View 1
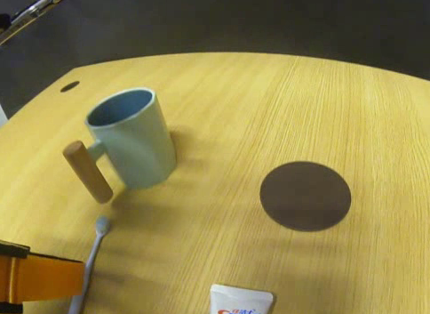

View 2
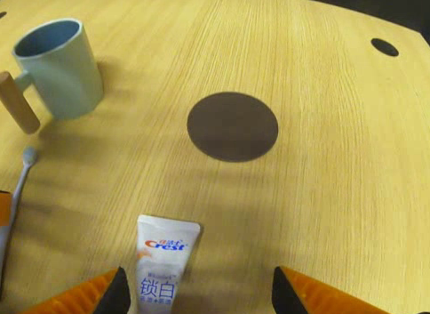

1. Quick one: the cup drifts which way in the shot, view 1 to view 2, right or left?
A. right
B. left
B.
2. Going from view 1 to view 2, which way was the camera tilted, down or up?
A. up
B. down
B.
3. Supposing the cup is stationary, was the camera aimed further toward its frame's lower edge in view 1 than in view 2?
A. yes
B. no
B.
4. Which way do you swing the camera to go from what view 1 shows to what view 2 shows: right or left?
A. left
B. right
B.
